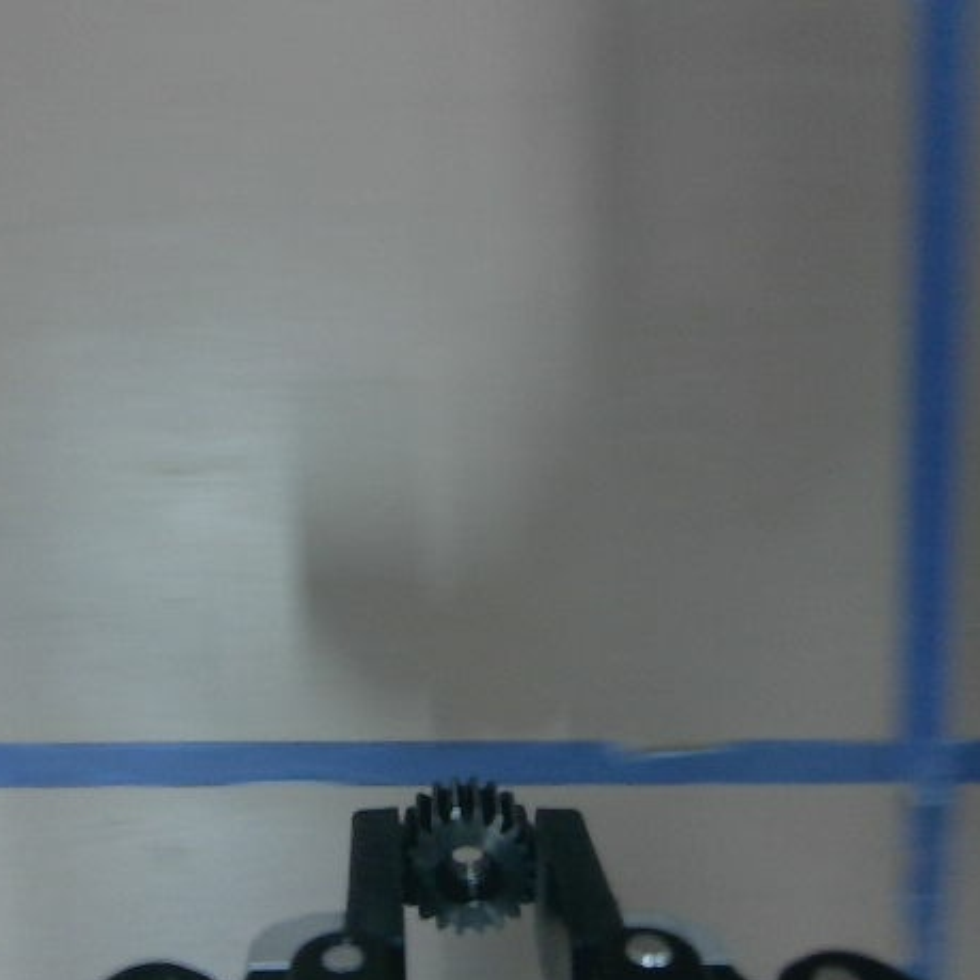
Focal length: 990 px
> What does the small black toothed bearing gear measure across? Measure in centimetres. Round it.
2 cm
